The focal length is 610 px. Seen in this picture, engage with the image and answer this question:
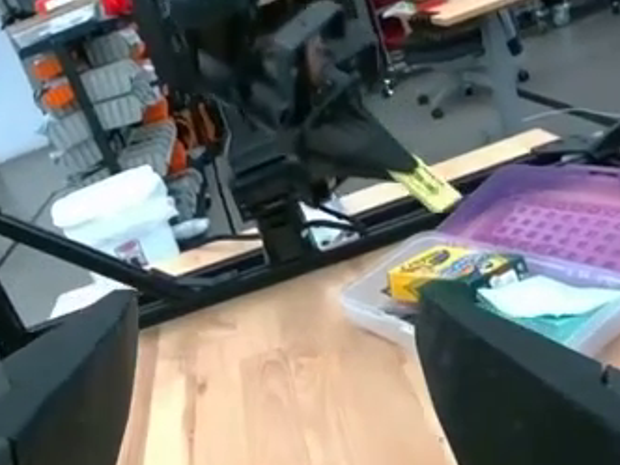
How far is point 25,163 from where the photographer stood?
5085 mm

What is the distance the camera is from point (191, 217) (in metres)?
2.98

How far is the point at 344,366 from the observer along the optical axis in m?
0.55

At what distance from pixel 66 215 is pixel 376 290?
1.89 m

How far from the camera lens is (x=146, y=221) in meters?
2.27

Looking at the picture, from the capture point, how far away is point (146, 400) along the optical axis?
0.58 metres

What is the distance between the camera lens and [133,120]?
8.877ft

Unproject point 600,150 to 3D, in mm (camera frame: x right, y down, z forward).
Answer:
(315, -92, 718)

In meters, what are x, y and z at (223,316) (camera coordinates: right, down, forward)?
(-0.102, 0.096, 0.689)

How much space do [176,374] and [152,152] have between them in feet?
7.79

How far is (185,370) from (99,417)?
1.806 feet

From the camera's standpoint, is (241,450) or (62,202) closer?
(241,450)

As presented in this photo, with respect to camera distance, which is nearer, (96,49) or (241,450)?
(241,450)

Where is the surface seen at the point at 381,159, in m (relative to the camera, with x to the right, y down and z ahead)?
(0.046, -0.049, 0.419)

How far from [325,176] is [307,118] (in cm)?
5.4

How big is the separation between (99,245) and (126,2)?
1.66 m

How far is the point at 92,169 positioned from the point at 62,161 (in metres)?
0.14

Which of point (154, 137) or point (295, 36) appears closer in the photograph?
point (295, 36)

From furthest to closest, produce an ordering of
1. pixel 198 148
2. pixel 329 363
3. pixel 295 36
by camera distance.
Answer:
pixel 198 148, pixel 329 363, pixel 295 36

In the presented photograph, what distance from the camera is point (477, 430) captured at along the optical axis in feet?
0.30

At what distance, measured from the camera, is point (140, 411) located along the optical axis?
57.0 cm

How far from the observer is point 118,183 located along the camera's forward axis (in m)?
2.28

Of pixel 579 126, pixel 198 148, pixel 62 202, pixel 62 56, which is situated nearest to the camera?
pixel 62 202
